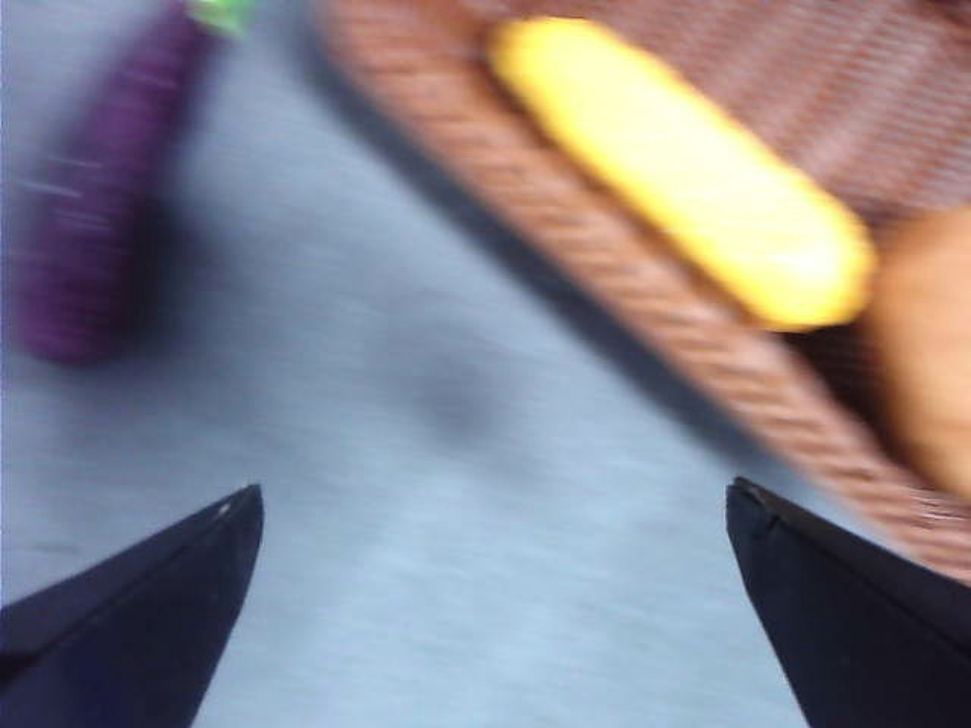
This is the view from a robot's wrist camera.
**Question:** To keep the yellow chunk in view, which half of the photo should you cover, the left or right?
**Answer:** left

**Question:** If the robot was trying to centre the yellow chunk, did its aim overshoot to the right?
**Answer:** no

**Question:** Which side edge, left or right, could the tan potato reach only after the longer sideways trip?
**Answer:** left

